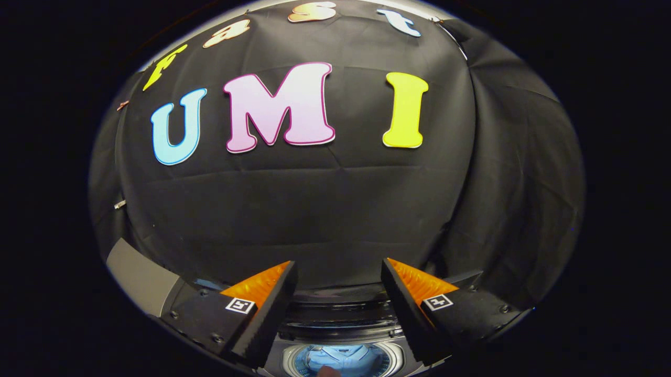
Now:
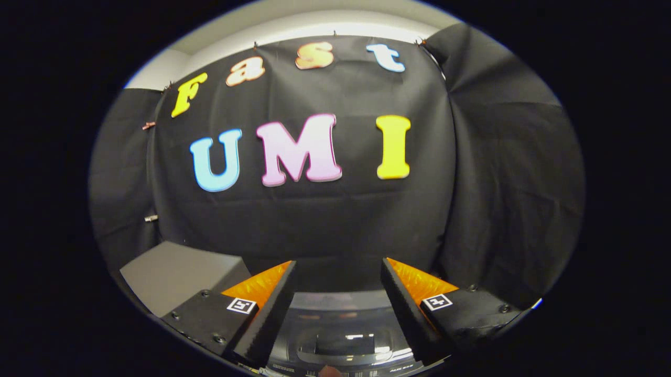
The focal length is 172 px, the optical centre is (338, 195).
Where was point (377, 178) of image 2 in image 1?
[382, 145]
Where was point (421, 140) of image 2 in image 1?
[438, 108]
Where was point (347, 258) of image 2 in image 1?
[335, 247]
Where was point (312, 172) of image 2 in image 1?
[292, 133]
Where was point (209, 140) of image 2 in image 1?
[170, 105]
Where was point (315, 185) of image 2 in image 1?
[297, 151]
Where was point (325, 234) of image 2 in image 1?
[308, 218]
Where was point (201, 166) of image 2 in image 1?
[160, 136]
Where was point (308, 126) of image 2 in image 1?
[292, 75]
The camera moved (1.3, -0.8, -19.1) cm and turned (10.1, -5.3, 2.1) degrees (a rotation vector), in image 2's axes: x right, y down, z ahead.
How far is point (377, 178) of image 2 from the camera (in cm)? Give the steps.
Same point in image 1: (382, 145)
Lens distortion: too large to triangulate
Depth ≈ 70.0 cm
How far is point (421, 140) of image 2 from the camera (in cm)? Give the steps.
Same point in image 1: (438, 108)
Lens distortion: too large to triangulate
Depth ≈ 66.6 cm
